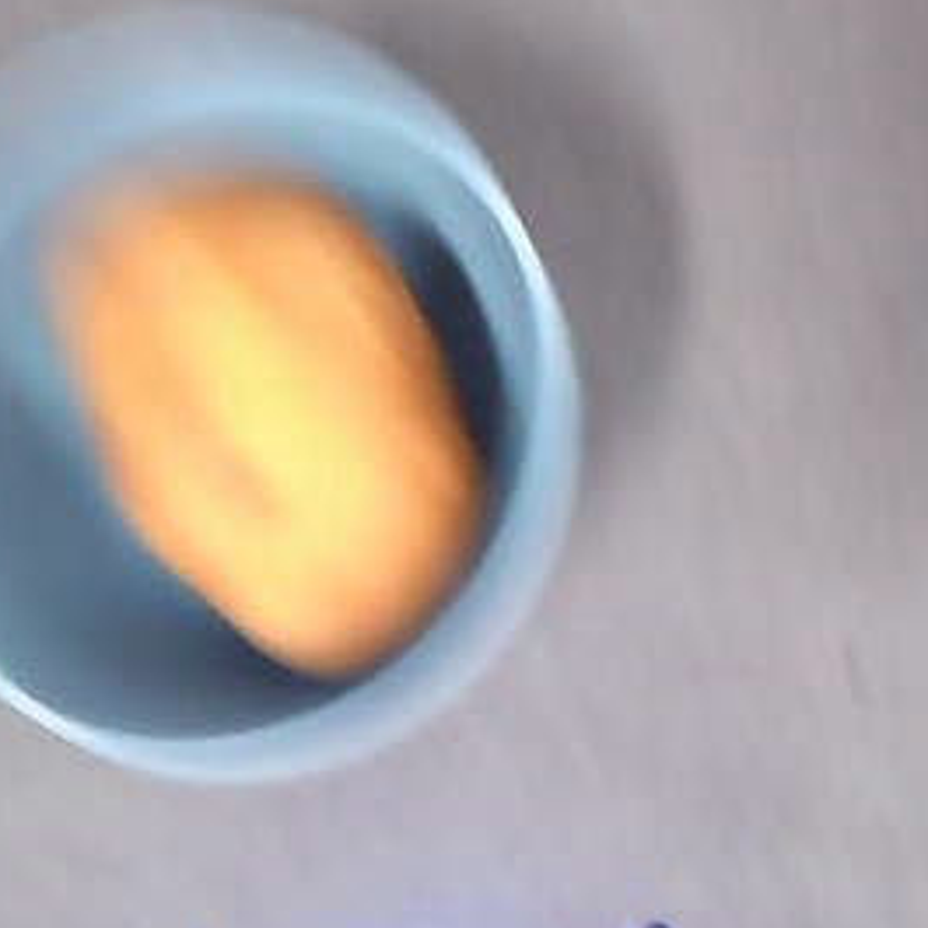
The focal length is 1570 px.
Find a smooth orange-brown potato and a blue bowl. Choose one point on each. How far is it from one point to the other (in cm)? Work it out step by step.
Smooth orange-brown potato: at (281, 439), depth: about 25.8 cm
Blue bowl: at (8, 555), depth: about 28.7 cm
Difference across the image: about 5.5 cm
Depth difference = 28.7 - 25.8 = 2.9 cm
Straight-line distance = sqrt(difference across the image^2 + depth difference^2) = sqrt(5.5^2 + 2.9^2) = 6.2 cm
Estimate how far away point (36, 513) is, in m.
0.296
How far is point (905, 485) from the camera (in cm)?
29.5
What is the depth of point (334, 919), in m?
0.321
